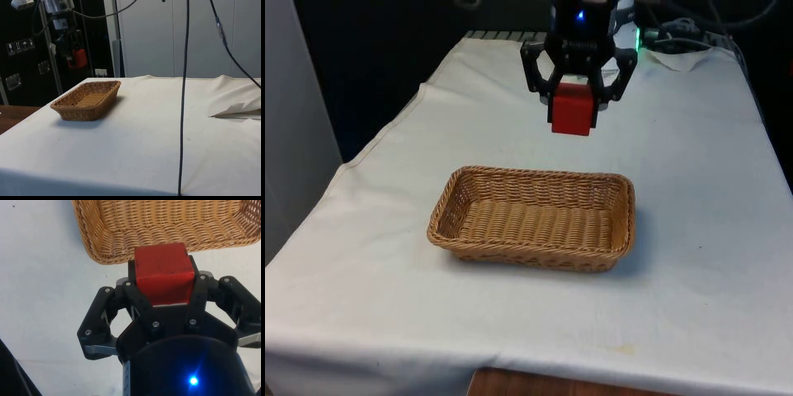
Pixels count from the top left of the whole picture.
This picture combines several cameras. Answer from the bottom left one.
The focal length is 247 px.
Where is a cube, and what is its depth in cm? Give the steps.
Pixel: (163, 273)
Edge pixels: (136, 277), (194, 272)
Size in pixels = sqrt((194 - 136)**2 + (277 - 272)**2) = 58 px
Real size ~ 4.2 cm
Depth = focal length * real size / size in pixels = 247 * 4.2 / 58 = 17.9 cm
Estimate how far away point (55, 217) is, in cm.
41.7
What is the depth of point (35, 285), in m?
0.51
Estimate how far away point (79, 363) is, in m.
0.73
